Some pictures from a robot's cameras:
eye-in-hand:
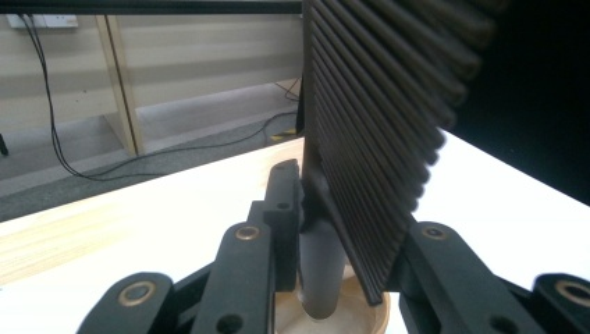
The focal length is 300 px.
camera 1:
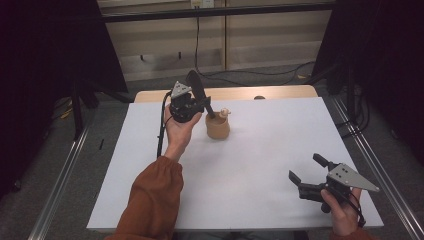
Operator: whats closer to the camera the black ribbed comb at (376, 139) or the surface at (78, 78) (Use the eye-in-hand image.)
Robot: The black ribbed comb at (376, 139)
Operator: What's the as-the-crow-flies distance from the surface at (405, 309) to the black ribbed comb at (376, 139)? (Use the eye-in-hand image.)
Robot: Approx. 44 mm
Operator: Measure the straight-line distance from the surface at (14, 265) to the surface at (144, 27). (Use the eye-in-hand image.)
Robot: Approx. 1120 mm
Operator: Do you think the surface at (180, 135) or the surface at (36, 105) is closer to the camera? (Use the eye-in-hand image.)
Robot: The surface at (36, 105)
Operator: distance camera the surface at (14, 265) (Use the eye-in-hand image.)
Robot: Approx. 263 mm
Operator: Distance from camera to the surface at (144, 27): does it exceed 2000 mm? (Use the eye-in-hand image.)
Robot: No
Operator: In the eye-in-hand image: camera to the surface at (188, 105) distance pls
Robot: Approx. 1773 mm
